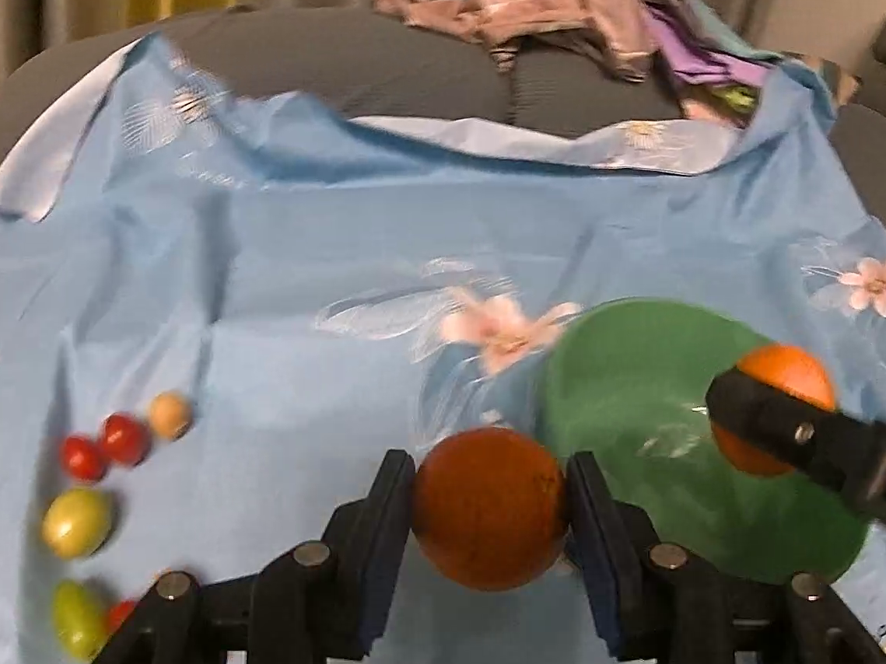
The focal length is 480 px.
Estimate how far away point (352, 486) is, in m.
0.244
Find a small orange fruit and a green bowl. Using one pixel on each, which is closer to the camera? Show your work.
Small orange fruit: at (488, 490), depth ≈ 10.3 cm
Green bowl: at (626, 378), depth ≈ 28.1 cm
Compare the depths: 10.3 < 28.1
Closer: small orange fruit
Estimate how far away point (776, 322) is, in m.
0.470
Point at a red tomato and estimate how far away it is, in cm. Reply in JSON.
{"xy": [125, 441], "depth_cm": 20.4}
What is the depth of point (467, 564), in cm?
10.1
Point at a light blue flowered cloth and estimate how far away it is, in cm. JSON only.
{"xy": [323, 339], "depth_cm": 29.0}
